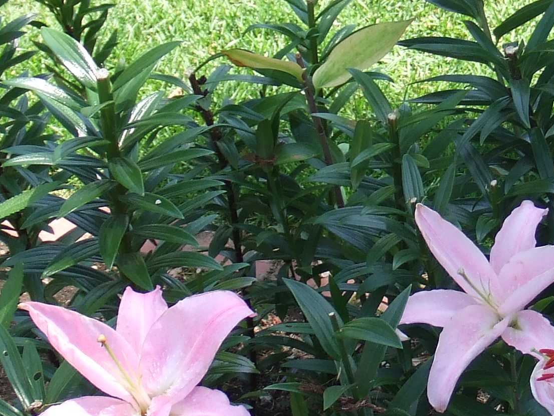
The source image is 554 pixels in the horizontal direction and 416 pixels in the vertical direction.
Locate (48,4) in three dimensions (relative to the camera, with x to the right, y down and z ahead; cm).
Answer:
(-42, -38, 216)

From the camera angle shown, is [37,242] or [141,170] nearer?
[141,170]

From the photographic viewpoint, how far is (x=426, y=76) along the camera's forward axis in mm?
3427

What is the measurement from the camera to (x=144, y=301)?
129 cm

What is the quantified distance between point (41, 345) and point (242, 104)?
560mm

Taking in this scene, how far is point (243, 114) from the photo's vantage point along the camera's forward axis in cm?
205

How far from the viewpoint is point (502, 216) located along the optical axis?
5.41ft

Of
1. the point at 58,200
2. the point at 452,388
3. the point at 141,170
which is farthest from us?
the point at 58,200

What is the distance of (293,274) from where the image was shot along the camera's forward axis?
210 centimetres

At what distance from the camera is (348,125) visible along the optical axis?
1.84m

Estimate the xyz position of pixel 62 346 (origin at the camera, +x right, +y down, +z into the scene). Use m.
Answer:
(-0.22, 0.14, 1.23)

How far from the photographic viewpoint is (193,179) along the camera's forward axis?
5.82 ft

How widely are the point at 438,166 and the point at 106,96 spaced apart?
0.52 m

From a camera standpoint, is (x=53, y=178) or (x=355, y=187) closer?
(x=355, y=187)

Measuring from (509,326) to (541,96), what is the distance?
539 millimetres

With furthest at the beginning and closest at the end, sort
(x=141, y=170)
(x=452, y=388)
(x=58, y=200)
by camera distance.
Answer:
(x=58, y=200)
(x=141, y=170)
(x=452, y=388)

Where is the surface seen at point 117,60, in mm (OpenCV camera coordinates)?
(-308, -289, 2275)

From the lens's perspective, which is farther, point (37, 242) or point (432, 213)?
point (37, 242)

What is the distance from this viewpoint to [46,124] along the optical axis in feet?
7.32

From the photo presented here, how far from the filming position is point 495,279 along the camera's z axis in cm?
125

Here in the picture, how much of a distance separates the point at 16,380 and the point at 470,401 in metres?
0.58

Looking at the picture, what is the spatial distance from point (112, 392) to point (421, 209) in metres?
0.39

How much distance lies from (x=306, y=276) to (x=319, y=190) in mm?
210
